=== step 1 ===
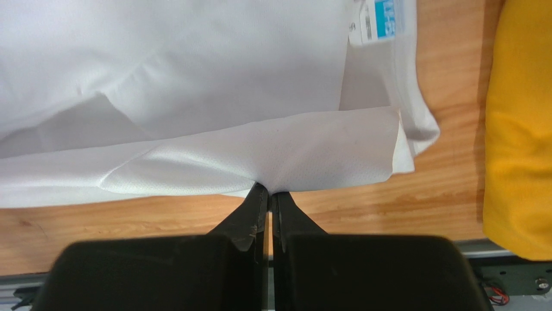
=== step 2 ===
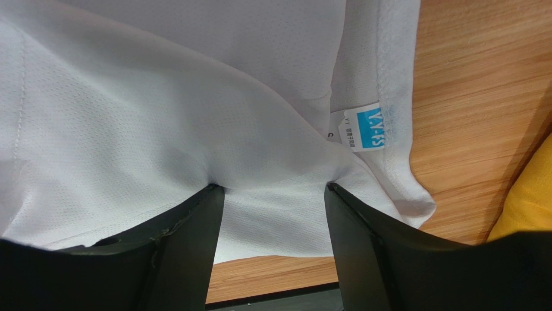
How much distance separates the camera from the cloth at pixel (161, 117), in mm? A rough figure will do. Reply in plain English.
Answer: 115mm.
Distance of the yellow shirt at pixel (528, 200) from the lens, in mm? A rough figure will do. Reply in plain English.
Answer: The yellow shirt at pixel (528, 200) sits about 158mm away.
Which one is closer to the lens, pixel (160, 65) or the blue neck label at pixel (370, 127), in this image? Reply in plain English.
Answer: Pixel (160, 65).
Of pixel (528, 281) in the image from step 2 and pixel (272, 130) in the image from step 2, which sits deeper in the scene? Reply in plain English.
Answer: Looks like pixel (272, 130) in the image from step 2.
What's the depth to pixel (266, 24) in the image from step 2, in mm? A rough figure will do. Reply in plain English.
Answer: It's 89mm away.
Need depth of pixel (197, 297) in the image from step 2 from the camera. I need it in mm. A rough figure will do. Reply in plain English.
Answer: 106mm.
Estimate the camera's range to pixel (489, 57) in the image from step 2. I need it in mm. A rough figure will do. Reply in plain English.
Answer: Depth: 104mm.
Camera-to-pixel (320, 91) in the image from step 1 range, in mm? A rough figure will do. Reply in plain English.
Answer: I'd estimate 197mm.
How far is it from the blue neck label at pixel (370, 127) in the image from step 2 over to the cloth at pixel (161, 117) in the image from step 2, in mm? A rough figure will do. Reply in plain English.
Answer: Straight line: 91mm.
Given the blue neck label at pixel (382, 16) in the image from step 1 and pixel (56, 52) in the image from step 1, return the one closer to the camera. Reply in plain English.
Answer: The blue neck label at pixel (382, 16) in the image from step 1, by the look of it.
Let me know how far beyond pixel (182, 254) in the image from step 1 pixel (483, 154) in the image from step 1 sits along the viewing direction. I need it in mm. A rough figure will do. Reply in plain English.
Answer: I'd say 182mm.
